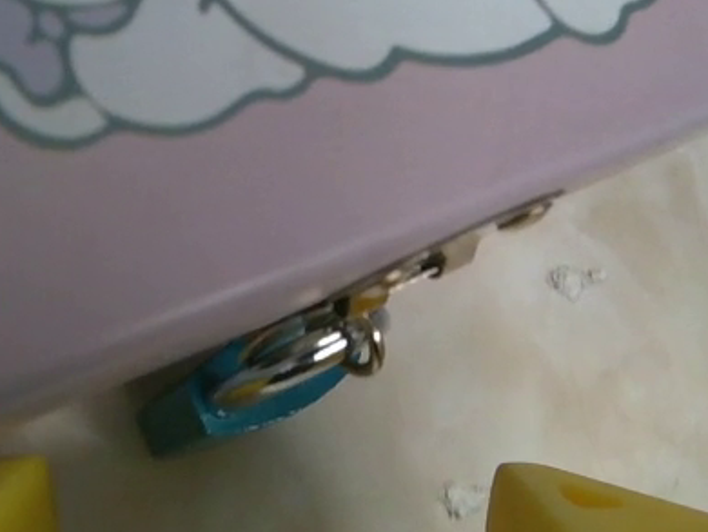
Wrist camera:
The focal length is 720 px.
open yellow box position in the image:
not found
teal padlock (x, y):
(238, 396)
